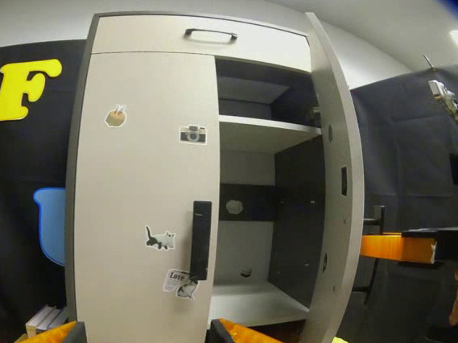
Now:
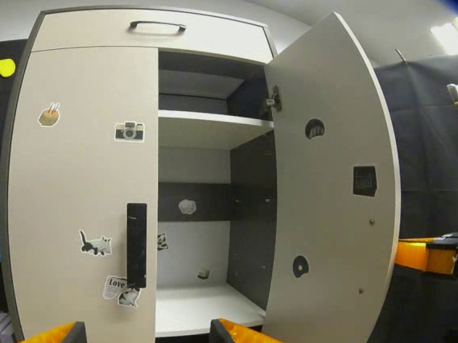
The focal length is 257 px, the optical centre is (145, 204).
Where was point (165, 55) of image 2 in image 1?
[221, 63]
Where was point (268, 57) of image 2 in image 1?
[310, 66]
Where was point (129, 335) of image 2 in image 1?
[183, 327]
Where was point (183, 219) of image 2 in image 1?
[230, 218]
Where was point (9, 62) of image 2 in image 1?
[55, 62]
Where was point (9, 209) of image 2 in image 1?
[75, 205]
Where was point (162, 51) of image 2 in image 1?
[218, 58]
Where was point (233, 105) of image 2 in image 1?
[277, 110]
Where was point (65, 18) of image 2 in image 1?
[120, 22]
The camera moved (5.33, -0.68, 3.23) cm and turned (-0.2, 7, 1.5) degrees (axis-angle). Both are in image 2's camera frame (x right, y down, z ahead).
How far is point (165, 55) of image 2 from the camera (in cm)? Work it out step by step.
In image 1: (221, 63)
Lens distortion: too large to triangulate
Depth ≈ 45.5 cm
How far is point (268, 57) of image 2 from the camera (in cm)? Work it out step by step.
In image 1: (310, 66)
Lens distortion: too large to triangulate
Depth ≈ 43.8 cm
